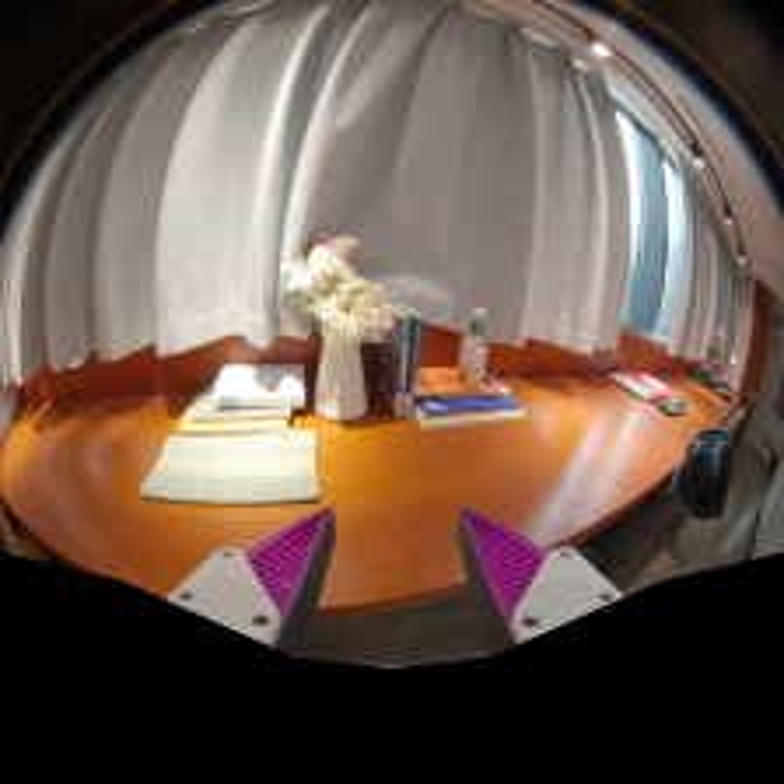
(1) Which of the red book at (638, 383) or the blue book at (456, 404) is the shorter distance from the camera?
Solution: blue book
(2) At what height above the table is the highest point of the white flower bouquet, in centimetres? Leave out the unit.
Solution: 38.3
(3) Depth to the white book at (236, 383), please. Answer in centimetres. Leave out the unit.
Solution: 66.7
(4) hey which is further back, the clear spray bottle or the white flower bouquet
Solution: clear spray bottle
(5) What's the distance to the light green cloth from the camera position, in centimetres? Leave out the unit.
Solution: 51.5
